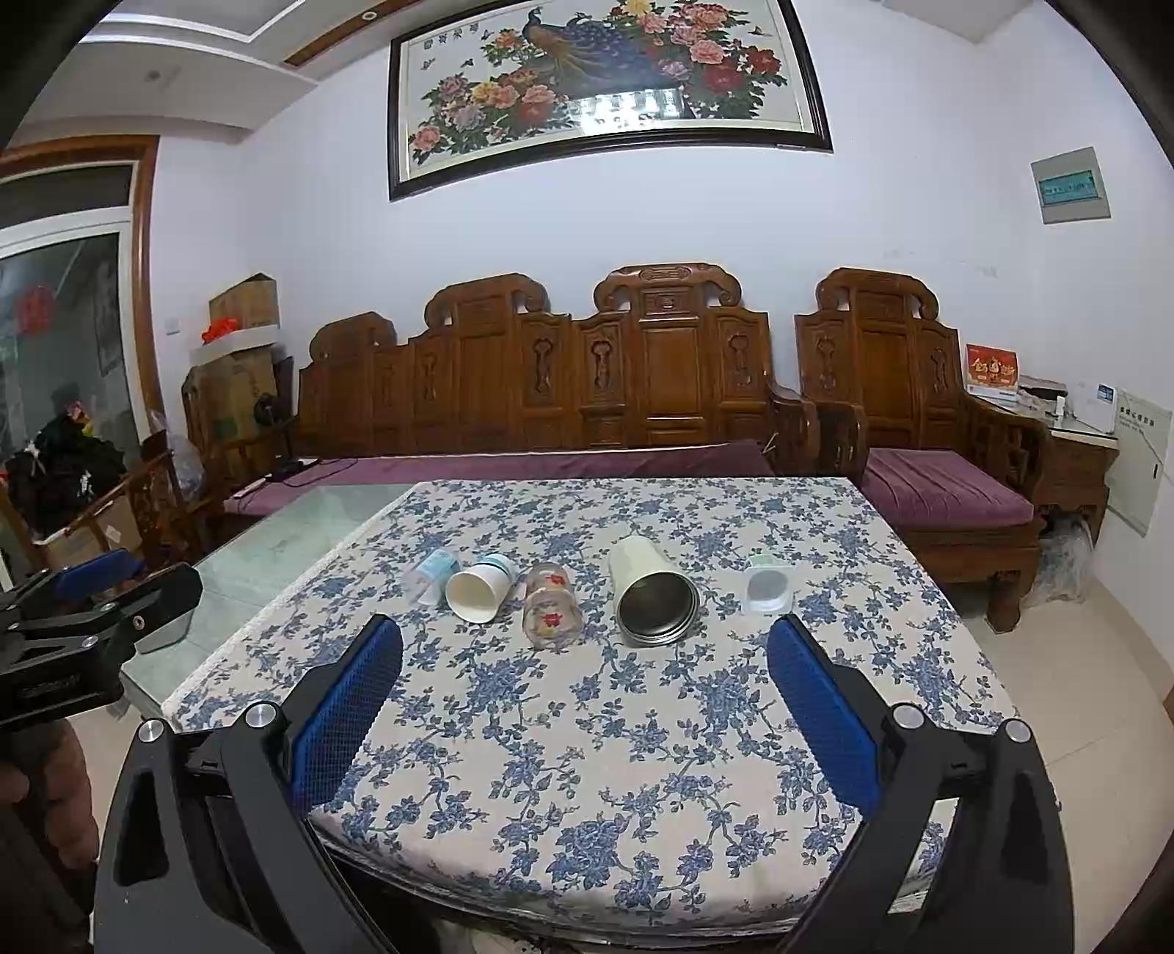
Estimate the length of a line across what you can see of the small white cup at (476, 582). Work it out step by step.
Real span ≈ 6.4 cm
Edge pixels: (459, 572), (504, 600)
Span in the image = √((504 − 459)² + (600 − 572)²) = 53 px
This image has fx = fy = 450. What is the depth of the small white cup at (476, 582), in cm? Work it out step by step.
Depth = focal length × real span / span in the image = 450 × 6.4 / 53 = 54.3 cm
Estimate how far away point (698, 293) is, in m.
1.442
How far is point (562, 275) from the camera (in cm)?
154.4
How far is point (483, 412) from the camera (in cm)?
169.4
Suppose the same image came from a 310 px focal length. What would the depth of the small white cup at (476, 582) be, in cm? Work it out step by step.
Depth = focal length × real span / span in the image = 310 × 6.4 / 53 = 37.4 cm
